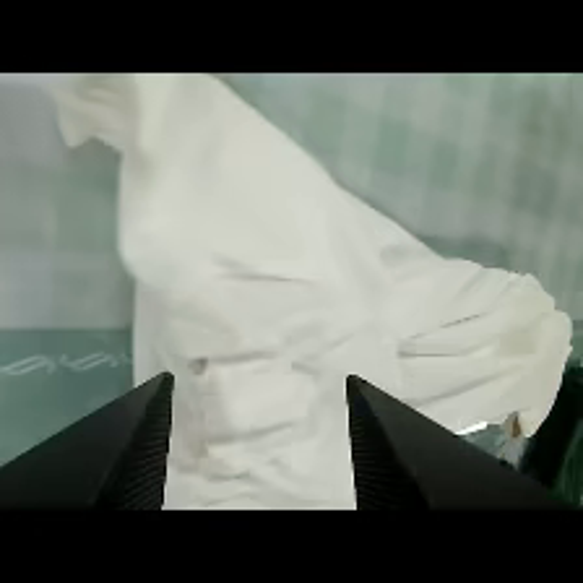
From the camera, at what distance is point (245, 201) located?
369 millimetres

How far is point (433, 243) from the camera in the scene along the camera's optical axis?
1.723 ft

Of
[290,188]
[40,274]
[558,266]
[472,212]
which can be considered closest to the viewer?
[40,274]

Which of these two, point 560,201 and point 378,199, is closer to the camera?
point 378,199

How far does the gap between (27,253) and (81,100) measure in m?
0.08

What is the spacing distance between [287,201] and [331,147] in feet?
0.18

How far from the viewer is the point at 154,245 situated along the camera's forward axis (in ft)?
1.08

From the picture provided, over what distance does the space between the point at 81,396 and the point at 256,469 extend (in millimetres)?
143

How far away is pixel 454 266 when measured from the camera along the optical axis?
0.53m

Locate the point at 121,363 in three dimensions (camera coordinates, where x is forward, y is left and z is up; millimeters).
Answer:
(334, 81, -33)

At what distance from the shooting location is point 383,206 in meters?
0.47

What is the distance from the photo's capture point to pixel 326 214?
1.363ft

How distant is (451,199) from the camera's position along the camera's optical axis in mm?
530

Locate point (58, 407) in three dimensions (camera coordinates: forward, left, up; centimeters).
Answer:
(31.4, 10.7, -5.3)

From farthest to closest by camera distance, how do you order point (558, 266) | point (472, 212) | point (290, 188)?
1. point (558, 266)
2. point (472, 212)
3. point (290, 188)

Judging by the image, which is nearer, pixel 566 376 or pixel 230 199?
pixel 230 199

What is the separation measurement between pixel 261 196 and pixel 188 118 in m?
0.07

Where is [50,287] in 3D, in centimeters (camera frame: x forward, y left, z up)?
(29.8, 10.5, 0.7)

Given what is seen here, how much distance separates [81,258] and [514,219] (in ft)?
1.50

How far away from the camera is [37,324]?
0.976ft

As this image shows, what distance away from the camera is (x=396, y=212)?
480 mm

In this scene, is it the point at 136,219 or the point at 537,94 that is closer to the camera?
the point at 136,219
